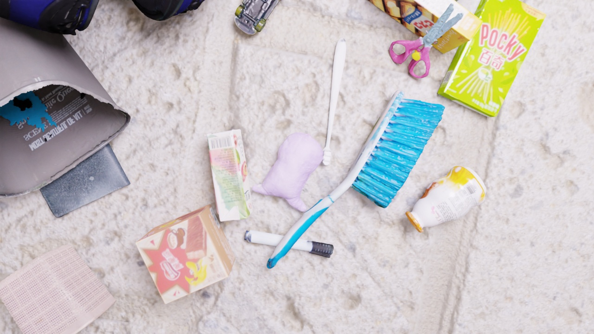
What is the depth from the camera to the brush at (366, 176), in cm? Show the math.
Edge pixels: (403, 94), (267, 268)
True span across the line of sight ~ 30.7 cm
Apparent span = sqrt((403 - 267)**2 + (268 - 94)**2) = 221 px
Focal length ~ 430 px
Distance = focal length * true span / apparent span = 430 * 30.7 / 221 = 59.7 cm
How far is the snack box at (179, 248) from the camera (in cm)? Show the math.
Edge pixels: (148, 272), (225, 236)
True span across the line of sight ~ 11.7 cm
Apparent span = sqrt((225 - 148)**2 + (272 - 236)**2) = 85 px
Distance = focal length * true span / apparent span = 430 * 11.7 / 85 = 59.2 cm
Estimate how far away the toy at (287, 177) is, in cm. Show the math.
Edge pixels: (307, 134), (279, 197)
True span across the line of sight ~ 9.6 cm
Apparent span = sqrt((307 - 279)**2 + (197 - 134)**2) = 69 px
Distance = focal length * true span / apparent span = 430 * 9.6 / 69 = 59.8 cm
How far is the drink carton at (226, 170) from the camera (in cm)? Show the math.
Edge pixels: (223, 131), (236, 220)
True span across the line of sight ~ 12.4 cm
Apparent span = sqrt((236 - 223)**2 + (220 - 131)**2) = 90 px
Distance = focal length * true span / apparent span = 430 * 12.4 / 90 = 59.2 cm
